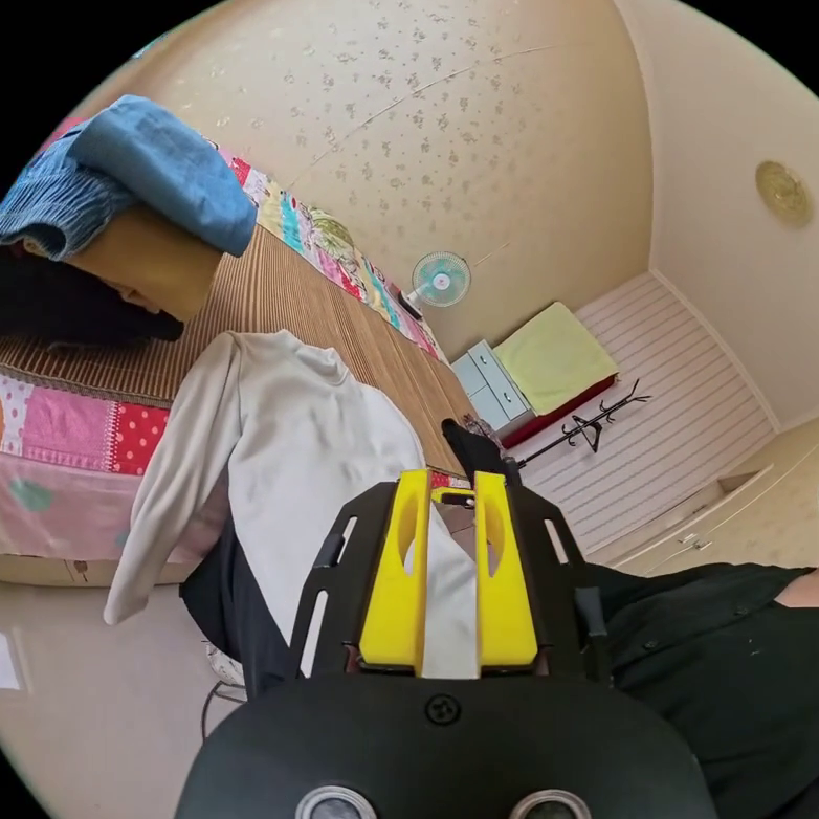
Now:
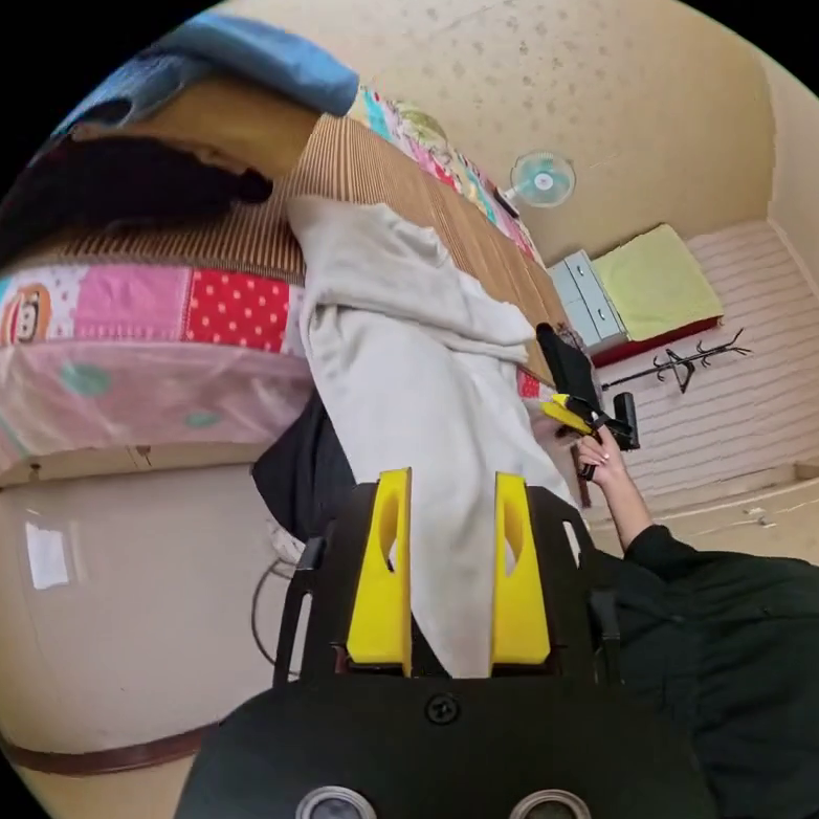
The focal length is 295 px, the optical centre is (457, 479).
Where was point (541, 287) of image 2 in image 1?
[445, 383]
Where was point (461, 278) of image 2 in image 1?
[363, 391]
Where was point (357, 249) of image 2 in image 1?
[261, 379]
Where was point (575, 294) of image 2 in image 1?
[480, 383]
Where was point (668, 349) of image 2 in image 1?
[574, 415]
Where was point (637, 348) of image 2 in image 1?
[545, 421]
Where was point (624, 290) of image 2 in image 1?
[525, 371]
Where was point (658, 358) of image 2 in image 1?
[566, 426]
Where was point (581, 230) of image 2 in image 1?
[479, 323]
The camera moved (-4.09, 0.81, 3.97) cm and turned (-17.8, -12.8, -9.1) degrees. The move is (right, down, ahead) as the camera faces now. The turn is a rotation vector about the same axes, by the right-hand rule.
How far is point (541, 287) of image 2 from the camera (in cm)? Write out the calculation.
Match in image 1: (445, 383)
Lens distortion: too large to triangulate
Depth ~ 123.8 cm
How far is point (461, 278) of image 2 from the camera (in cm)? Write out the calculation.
Match in image 1: (363, 391)
Lens distortion: too large to triangulate
Depth ~ 59.4 cm
